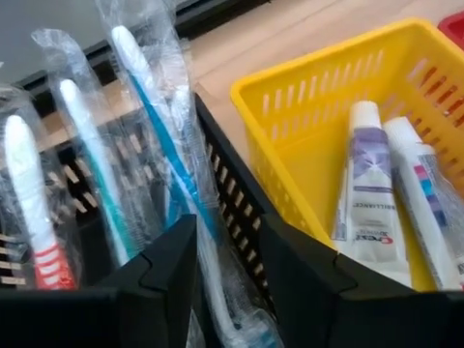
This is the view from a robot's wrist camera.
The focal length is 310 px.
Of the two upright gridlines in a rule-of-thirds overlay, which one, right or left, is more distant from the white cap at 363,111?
left
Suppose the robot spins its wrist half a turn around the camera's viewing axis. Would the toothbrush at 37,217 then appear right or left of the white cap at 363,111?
right
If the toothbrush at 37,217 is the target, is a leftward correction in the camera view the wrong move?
no
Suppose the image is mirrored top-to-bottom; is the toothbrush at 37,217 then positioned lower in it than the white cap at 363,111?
no
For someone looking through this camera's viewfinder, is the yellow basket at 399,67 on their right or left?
right
